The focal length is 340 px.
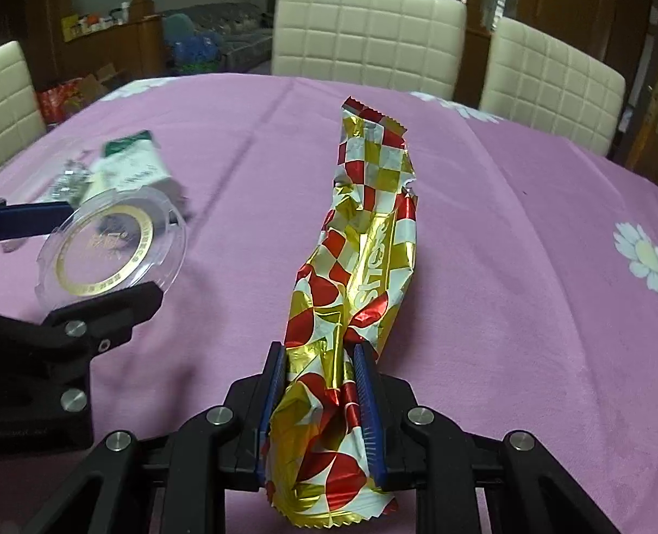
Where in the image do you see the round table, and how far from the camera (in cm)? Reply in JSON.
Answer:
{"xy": [512, 230], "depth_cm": 24.9}

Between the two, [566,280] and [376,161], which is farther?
[566,280]

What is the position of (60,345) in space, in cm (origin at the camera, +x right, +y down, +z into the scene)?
(-7.6, 2.2, 7.0)

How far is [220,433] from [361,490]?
0.143 feet

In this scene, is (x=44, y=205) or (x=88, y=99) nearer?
(x=44, y=205)

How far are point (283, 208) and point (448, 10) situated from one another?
60.5 cm

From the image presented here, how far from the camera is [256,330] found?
167 mm

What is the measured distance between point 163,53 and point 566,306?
8.499ft

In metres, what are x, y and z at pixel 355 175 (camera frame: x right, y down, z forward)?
(0.013, -0.046, 0.163)

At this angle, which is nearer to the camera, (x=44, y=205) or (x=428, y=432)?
(x=428, y=432)

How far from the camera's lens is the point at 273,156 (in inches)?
11.61

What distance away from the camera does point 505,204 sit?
27.6 centimetres

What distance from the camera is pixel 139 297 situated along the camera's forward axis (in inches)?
4.43

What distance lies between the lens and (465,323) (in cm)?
18.1

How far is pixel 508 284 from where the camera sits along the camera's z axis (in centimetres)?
20.5

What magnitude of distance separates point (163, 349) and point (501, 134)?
488 mm

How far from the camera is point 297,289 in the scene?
13.5 cm

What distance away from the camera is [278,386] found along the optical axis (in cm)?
9.4
